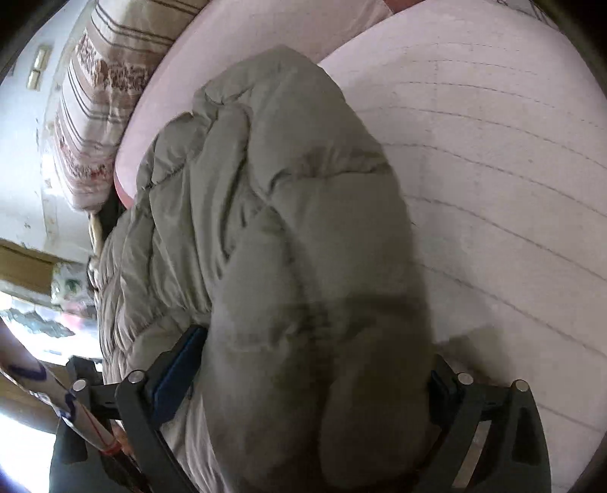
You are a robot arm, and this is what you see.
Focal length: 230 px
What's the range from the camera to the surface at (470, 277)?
95 mm.
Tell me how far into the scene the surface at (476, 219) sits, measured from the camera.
98 mm.
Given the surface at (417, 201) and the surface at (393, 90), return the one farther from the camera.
The surface at (393, 90).
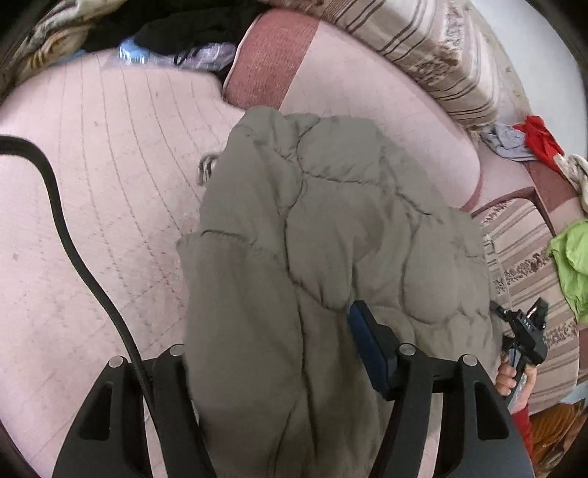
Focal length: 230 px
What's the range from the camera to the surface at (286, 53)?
276 mm.
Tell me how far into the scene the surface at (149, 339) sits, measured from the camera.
140 mm.
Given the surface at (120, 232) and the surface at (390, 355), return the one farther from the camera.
The surface at (120, 232).
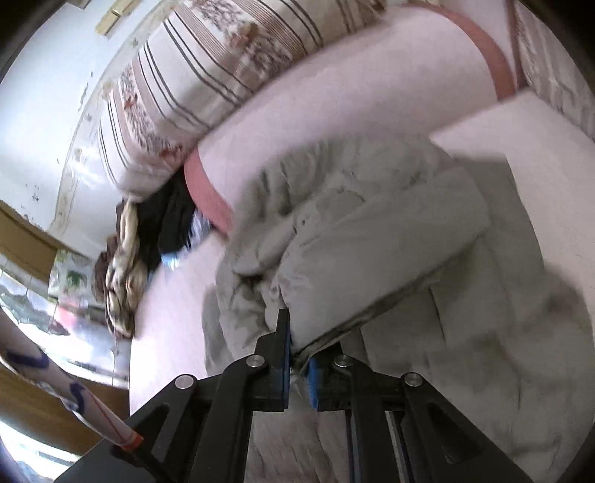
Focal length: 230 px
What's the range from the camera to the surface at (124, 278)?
607 mm.
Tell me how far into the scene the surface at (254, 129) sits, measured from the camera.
377 mm.
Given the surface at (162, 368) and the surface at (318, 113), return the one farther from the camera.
The surface at (162, 368).
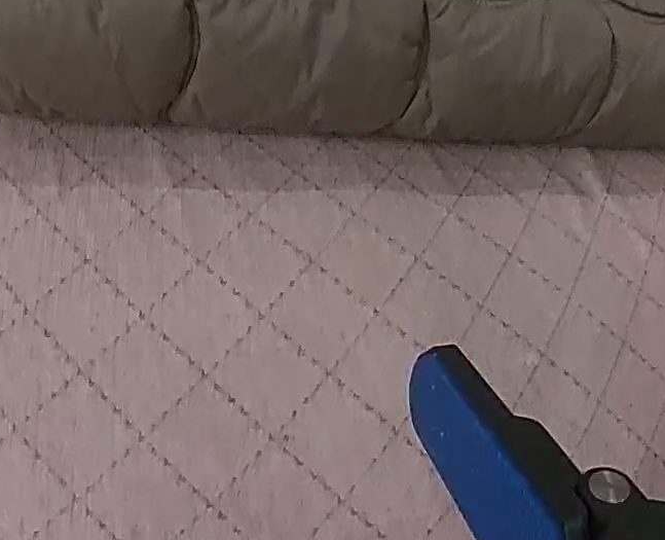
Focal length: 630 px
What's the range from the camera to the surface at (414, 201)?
270 mm.
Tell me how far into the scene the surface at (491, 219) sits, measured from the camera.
271 mm.
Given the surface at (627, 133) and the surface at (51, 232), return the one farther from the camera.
The surface at (627, 133).
